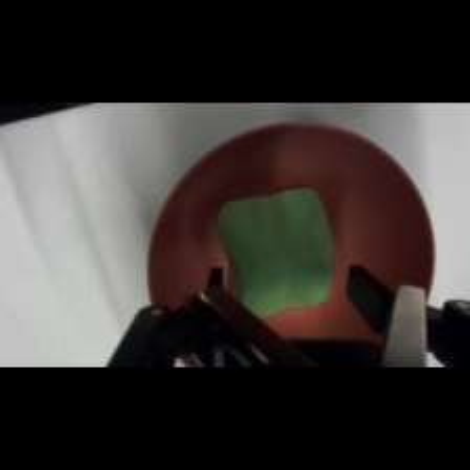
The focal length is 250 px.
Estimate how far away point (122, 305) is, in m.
0.21
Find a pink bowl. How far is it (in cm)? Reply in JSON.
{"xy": [179, 225], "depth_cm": 16.3}
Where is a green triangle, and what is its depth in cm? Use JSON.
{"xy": [278, 252], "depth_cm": 18.2}
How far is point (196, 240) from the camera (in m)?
0.19
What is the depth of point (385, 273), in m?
0.18
